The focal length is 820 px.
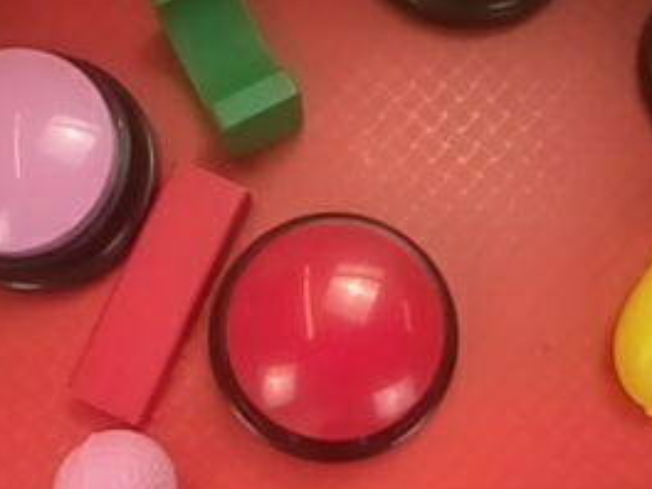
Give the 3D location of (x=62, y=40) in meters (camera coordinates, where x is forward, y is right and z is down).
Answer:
(0.319, -0.098, -0.076)

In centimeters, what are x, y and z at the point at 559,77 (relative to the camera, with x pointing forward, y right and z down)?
(31.5, 8.7, -6.3)

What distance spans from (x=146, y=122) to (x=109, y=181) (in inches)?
1.42

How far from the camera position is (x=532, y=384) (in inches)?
11.39

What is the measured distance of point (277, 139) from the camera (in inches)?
12.01

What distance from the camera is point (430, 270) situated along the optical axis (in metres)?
0.278

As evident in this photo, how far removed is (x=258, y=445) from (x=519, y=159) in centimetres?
14.2

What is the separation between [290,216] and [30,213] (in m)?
0.089

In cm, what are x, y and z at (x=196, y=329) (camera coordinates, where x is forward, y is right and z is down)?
(29.6, -4.7, 3.0)

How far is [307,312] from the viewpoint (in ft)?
0.869

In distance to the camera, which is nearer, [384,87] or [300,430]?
[300,430]

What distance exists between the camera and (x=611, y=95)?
1.029 ft

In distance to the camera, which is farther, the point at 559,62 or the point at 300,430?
the point at 559,62

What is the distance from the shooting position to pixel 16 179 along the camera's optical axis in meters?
0.277

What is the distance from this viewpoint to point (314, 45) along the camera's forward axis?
1.042 feet

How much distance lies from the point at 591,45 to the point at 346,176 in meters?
0.106

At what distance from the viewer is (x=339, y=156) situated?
0.308 meters

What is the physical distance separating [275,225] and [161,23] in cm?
7.9

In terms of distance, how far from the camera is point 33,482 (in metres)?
0.285
